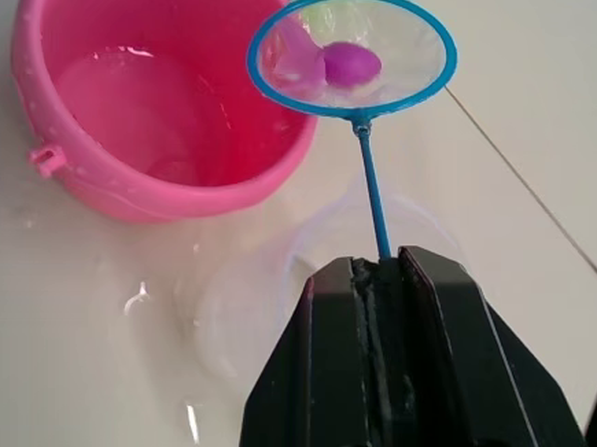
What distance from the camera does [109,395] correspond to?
26.1 cm

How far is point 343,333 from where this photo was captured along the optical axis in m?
0.067

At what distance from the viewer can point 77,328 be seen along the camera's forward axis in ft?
0.852

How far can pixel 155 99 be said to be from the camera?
277mm

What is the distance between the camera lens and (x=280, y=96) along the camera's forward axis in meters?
0.186

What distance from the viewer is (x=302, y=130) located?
0.726 feet

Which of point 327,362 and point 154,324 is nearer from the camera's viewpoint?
point 327,362

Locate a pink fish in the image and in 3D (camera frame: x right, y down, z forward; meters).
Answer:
(349, 63), at (0.018, -0.058, 0.193)

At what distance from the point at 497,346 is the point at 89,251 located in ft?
0.781

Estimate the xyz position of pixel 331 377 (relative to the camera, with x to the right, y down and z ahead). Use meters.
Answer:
(0.004, 0.018, 0.061)

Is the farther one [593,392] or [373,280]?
[593,392]

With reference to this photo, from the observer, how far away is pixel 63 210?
264 mm

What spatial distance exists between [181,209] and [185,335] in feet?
0.314

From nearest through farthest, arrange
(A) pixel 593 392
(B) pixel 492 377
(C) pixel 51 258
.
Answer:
(B) pixel 492 377 < (C) pixel 51 258 < (A) pixel 593 392

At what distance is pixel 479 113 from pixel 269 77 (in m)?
0.262

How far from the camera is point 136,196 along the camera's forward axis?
20.0 centimetres

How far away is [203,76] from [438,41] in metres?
0.136

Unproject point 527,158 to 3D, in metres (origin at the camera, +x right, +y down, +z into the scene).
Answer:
(0.188, -0.054, 0.425)
